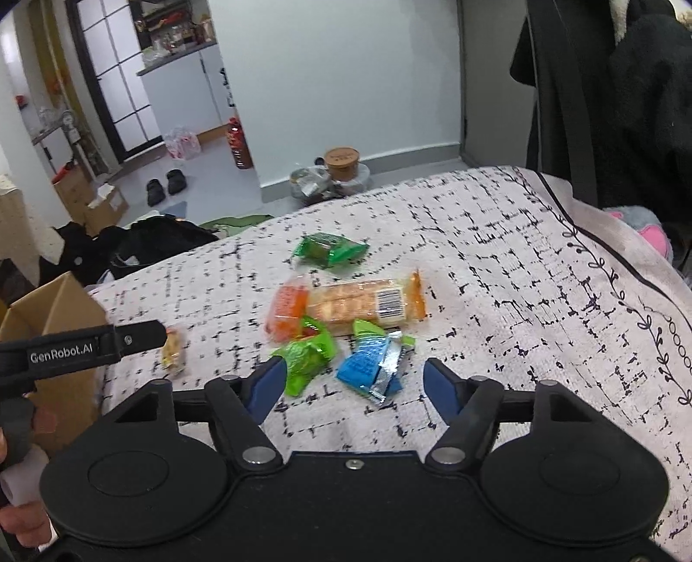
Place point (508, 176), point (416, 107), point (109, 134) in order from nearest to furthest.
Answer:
point (508, 176), point (416, 107), point (109, 134)

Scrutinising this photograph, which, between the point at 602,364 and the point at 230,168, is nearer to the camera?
the point at 602,364

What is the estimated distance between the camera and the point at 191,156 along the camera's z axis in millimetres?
1942

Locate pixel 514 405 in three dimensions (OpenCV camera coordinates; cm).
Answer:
(4.5, 3.4, 7.9)

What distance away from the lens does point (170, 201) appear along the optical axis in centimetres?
153.9

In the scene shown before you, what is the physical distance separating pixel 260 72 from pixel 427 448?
127.1 centimetres

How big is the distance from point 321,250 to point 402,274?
3.05 inches

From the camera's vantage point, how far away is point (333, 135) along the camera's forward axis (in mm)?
1237

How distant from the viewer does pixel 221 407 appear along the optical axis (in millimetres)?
74

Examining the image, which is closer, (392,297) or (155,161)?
(392,297)

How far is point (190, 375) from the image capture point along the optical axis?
26.5cm

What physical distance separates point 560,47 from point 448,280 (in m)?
0.286

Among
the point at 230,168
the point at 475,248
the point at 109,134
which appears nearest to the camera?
the point at 475,248

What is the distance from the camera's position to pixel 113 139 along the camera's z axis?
2.184 metres

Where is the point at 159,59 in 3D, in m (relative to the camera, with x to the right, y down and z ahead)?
(-1.410, -1.628, 1.587)

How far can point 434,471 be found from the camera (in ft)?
0.173

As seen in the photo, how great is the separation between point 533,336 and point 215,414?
21.4cm

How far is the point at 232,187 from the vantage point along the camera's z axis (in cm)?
148.7

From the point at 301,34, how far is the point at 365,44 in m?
0.243

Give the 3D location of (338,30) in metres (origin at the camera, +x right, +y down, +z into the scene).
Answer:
(-0.059, -0.935, 0.914)

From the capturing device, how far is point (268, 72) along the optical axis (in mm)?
994

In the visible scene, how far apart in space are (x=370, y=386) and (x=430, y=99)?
132.5 centimetres
